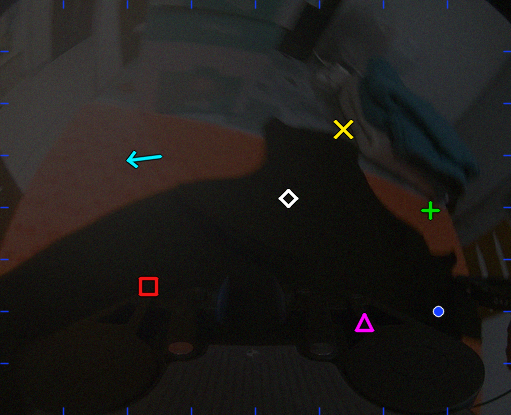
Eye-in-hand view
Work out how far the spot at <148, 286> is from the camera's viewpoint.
Approx. 16.8 cm.

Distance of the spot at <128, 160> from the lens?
Approx. 22.7 cm.

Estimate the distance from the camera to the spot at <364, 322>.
Approx. 7.2 cm.

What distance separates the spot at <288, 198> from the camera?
Approx. 26.7 cm.

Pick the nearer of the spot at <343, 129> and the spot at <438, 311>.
The spot at <438, 311>.

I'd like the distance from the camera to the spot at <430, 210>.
Approx. 43.8 cm.

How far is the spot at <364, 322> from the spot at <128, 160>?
Approx. 25.3 cm.

